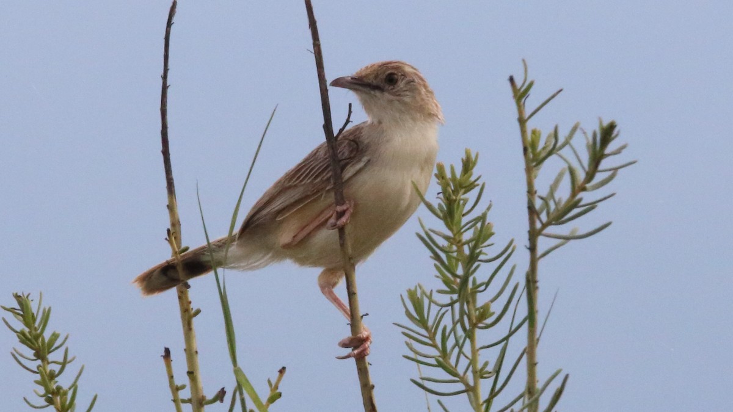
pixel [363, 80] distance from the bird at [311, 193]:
0.037 metres
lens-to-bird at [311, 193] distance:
0.361 metres
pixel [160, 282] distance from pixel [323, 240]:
0.051 metres
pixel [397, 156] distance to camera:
0.349 metres
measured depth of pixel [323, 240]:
0.356 metres
